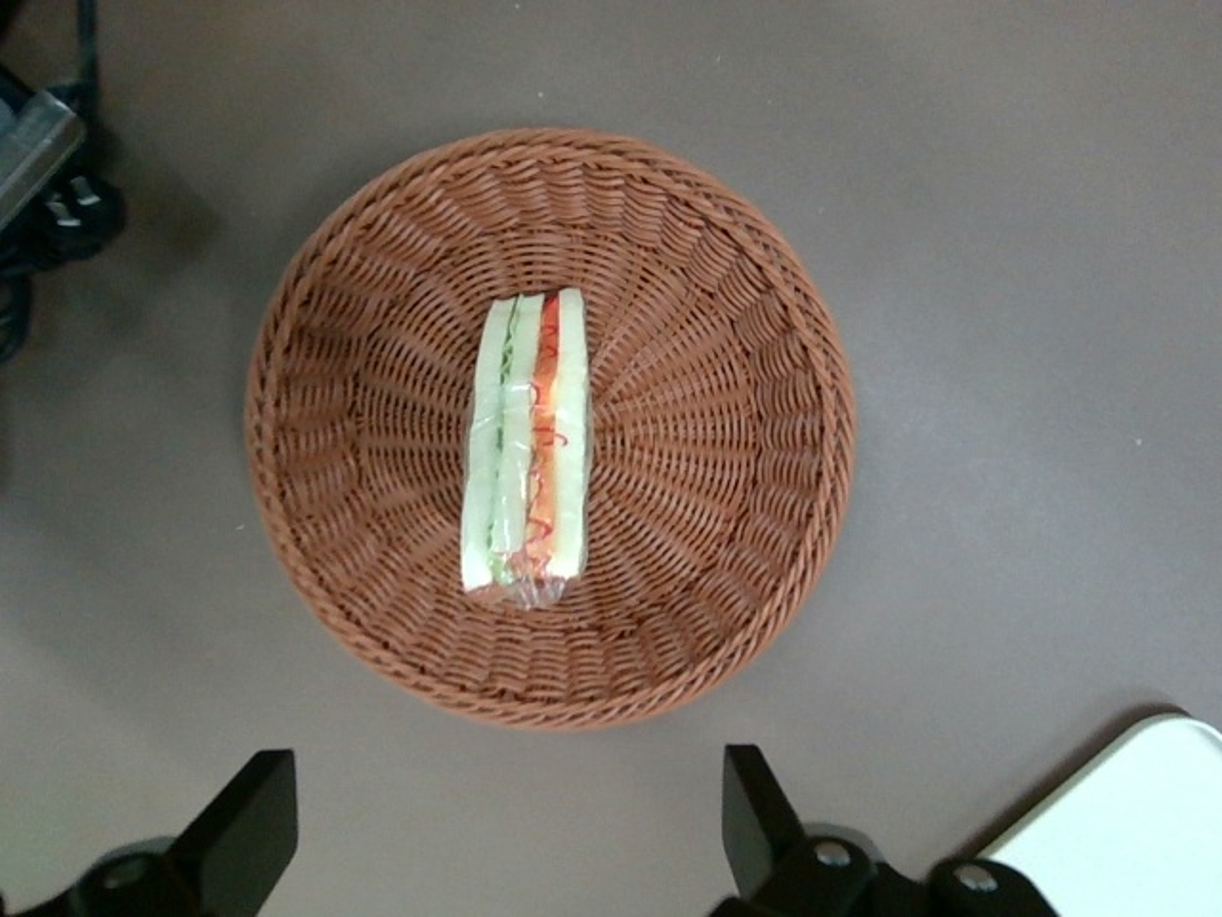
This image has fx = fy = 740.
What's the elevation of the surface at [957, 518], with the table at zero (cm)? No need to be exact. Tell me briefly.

Relative to the table, the height of the surface at [957, 518] is 0 cm.

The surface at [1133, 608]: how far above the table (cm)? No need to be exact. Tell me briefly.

Relative to the table, the height of the surface at [1133, 608] is 0 cm.

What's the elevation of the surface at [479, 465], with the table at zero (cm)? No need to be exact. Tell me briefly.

Measured up from the table, the surface at [479, 465] is at 10 cm.

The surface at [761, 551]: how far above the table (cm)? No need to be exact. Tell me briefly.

The surface at [761, 551] is 3 cm above the table.

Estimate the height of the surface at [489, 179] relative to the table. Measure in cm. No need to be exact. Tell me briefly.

Measured up from the table, the surface at [489, 179] is at 5 cm.

